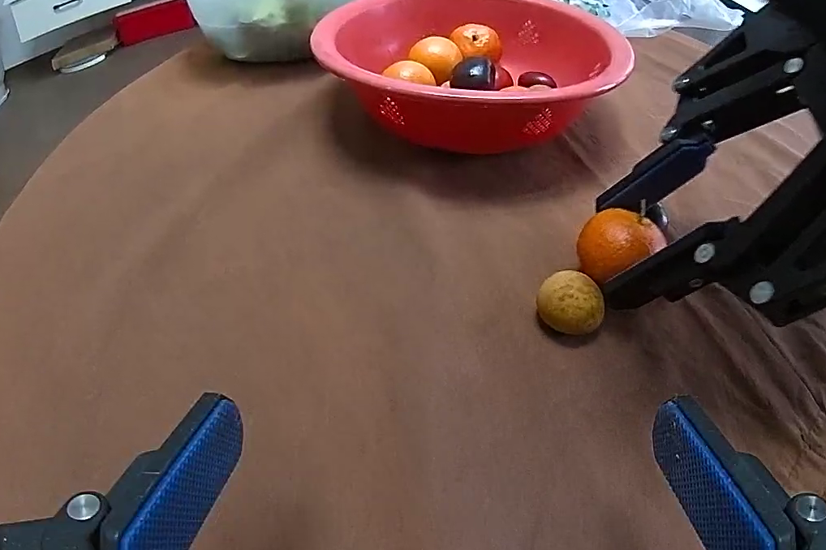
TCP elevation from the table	4.5 cm
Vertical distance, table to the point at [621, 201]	3.3 cm
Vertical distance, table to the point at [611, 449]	0.0 cm
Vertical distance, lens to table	16.3 cm
